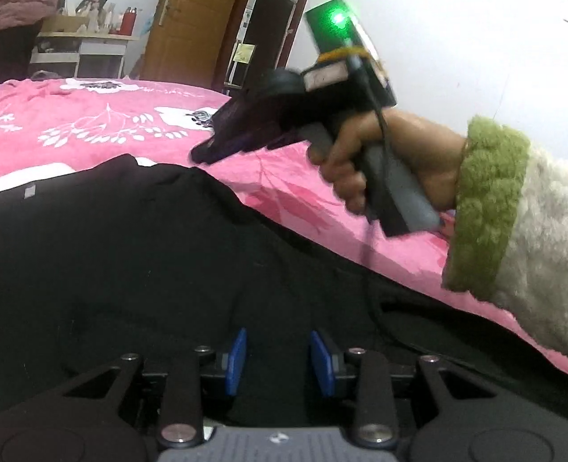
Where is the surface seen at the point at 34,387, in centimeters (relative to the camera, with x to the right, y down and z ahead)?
(-9.5, 5.7, 8.9)

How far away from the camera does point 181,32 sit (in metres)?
1.844

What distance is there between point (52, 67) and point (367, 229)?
1882 millimetres

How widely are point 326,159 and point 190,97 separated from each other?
2.256 feet

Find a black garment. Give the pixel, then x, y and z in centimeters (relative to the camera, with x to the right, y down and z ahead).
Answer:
[96, 265], at (-9.9, 1.6, 15.5)

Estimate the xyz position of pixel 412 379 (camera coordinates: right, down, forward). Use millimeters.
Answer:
(40, 45, 90)

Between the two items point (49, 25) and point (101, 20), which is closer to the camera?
point (49, 25)

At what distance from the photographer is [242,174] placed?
36.9 centimetres

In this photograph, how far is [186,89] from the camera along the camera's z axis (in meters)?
0.944

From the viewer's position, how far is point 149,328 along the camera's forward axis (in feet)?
0.437

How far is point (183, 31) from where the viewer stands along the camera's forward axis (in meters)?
1.852

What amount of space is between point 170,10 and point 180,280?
2.133m

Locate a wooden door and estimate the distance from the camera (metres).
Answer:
(195, 10), 1.829 metres

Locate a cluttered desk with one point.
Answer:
[96, 42]

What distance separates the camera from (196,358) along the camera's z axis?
0.317 feet

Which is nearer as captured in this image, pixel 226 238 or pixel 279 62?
pixel 226 238

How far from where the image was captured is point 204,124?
21.31 inches

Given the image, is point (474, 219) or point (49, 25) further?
point (49, 25)

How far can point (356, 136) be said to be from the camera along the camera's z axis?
0.220 m

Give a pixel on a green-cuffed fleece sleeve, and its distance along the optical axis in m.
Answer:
(493,211), 0.175 m

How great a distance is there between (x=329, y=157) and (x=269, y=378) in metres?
0.159
